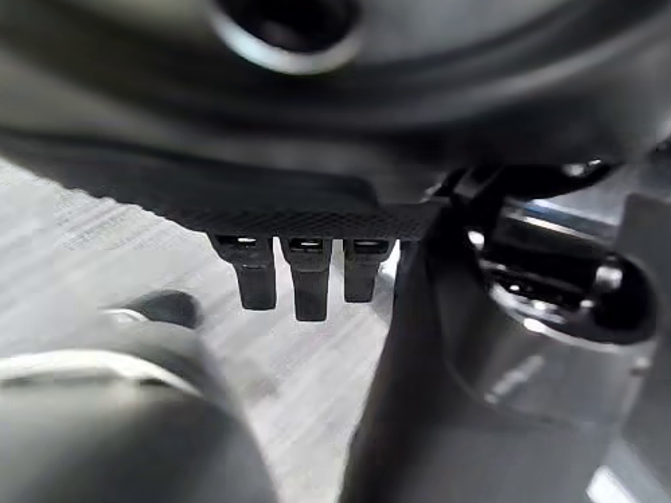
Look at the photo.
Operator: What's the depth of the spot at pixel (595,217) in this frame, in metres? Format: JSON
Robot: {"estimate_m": 0.057}
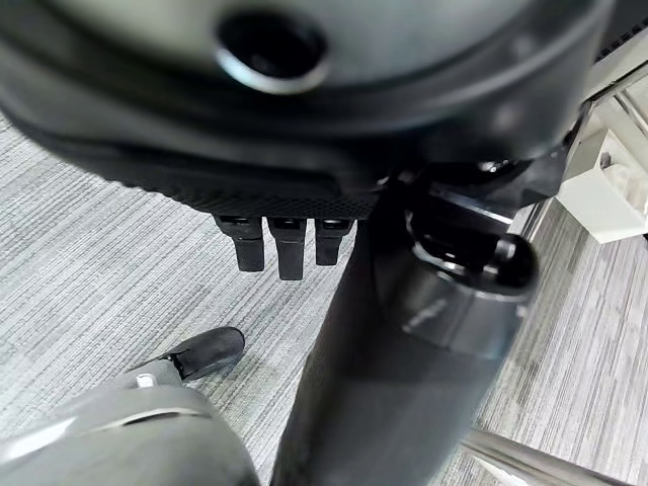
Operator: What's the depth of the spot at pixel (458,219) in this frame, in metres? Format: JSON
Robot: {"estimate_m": 0.073}
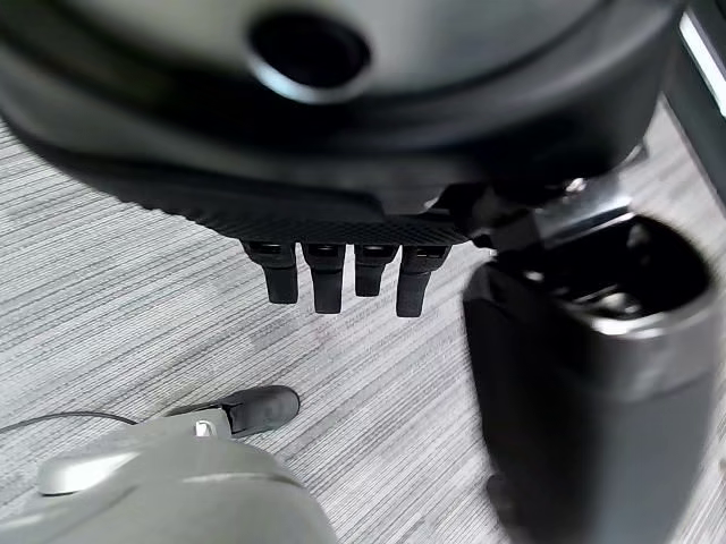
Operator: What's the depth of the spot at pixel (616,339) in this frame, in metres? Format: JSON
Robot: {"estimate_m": 0.066}
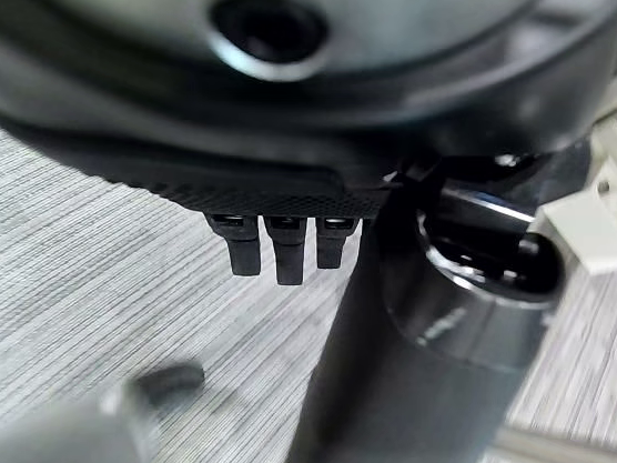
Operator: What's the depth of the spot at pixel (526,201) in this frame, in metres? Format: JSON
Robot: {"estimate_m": 0.067}
